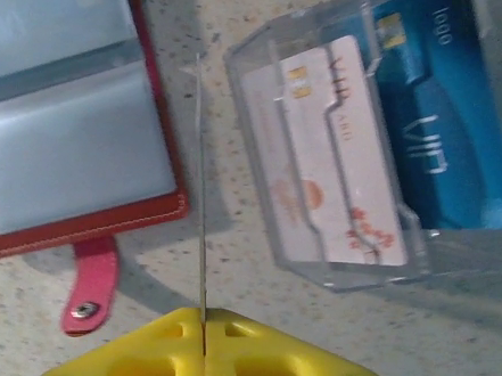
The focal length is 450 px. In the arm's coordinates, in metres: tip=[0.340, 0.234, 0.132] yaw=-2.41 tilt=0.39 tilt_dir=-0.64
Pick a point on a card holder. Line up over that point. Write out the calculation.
Card holder: at (49, 76)
Where the gripper would land: (224, 219)
Gap right in the picture ≈ -0.080 m
Gap up in the picture ≈ 0.068 m
Picture right, in the arm's axes = (cos(yaw), sin(yaw)) = (cos(-2.41), sin(-2.41)) = (-0.744, -0.668)
Picture up, in the arm's axes = (-sin(yaw), cos(yaw)) = (0.668, -0.744)
Move = gap right · picture right + gap up · picture up = -0.080 · (-0.744, -0.668) + 0.068 · (0.668, -0.744) = (0.105, 0.003) m
Target = tip + move = (0.340, 0.234) + (0.105, 0.003) = (0.445, 0.237) m
Length of the move = √(0.105² + 0.003²) = 0.105 m
Already lined up (within 0.02 m)? 0.105 ≥ 0.02, so no
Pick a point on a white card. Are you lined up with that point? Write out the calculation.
White card: at (334, 162)
Where the gripper would land: (224, 219)
Gap right in the picture ≈ 0.044 m
Gap up in the picture ≈ 0.030 m
Picture right, in the arm's axes = (cos(yaw), sin(yaw)) = (cos(-2.41), sin(-2.41)) = (-0.744, -0.668)
Picture up, in the arm's axes = (-sin(yaw), cos(yaw)) = (0.668, -0.744)
Move = gap right · picture right + gap up · picture up = 0.044 · (-0.744, -0.668) + 0.030 · (0.668, -0.744) = (-0.013, -0.052) m
Target = tip + move = (0.340, 0.234) + (-0.013, -0.052) = (0.327, 0.182) m
Length of the move = √((-0.013)² + (-0.052)²) = 0.054 m
Lined up (within 0.02 m)? 0.054 ≥ 0.02, so no
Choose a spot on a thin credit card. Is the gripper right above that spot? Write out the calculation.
Thin credit card: at (203, 186)
Where the gripper would land: (224, 219)
Gap right in the picture ≈ -0.009 m
Gap up in the picture ≈ 0.016 m
Picture right, in the arm's axes = (cos(yaw), sin(yaw)) = (cos(-2.41), sin(-2.41)) = (-0.744, -0.668)
Picture up, in the arm's axes = (-sin(yaw), cos(yaw)) = (0.668, -0.744)
Move = gap right · picture right + gap up · picture up = -0.009 · (-0.744, -0.668) + 0.016 · (0.668, -0.744) = (0.017, -0.006) m
Target = tip + move = (0.340, 0.234) + (0.017, -0.006) = (0.357, 0.228) m
Length of the move = √(0.017² + (-0.006)²) = 0.018 m
Lined up (within 0.02 m)? 0.018 < 0.02, so yes
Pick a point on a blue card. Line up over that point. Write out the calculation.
Blue card: at (443, 127)
Where the gripper would land: (224, 219)
Gap right in the picture ≈ 0.078 m
Gap up in the picture ≈ 0.043 m
Picture right, in the arm's axes = (cos(yaw), sin(yaw)) = (cos(-2.41), sin(-2.41)) = (-0.744, -0.668)
Picture up, in the arm's axes = (-sin(yaw), cos(yaw)) = (0.668, -0.744)
Move = gap right · picture right + gap up · picture up = 0.078 · (-0.744, -0.668) + 0.043 · (0.668, -0.744) = (-0.029, -0.084) m
Target = tip + move = (0.340, 0.234) + (-0.029, -0.084) = (0.311, 0.150) m
Length of the move = √((-0.029)² + (-0.084)²) = 0.089 m
Already lined up (within 0.02 m)? 0.089 ≥ 0.02, so no
